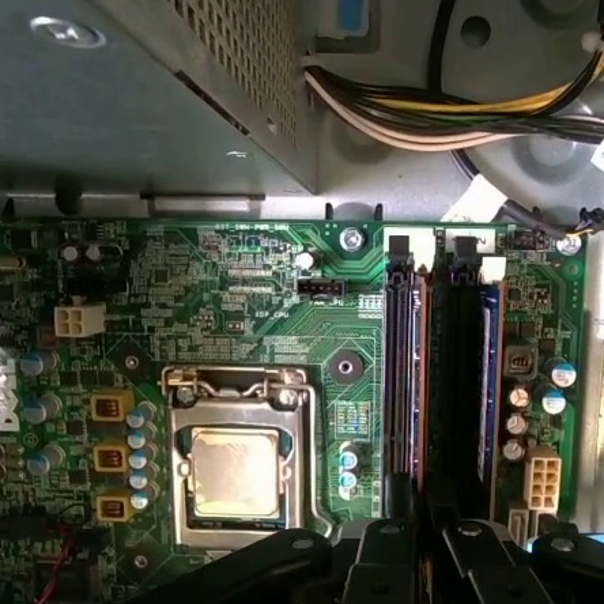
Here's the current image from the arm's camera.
Of the two sideways gaps around the motherboard at pixel (172, 391), is the gap to the left border the larger one? no
To spot the motherboard at pixel (172, 391) near the end of an edge-to-edge sweep of the photo, should the sweep begin at the right or left edge? right
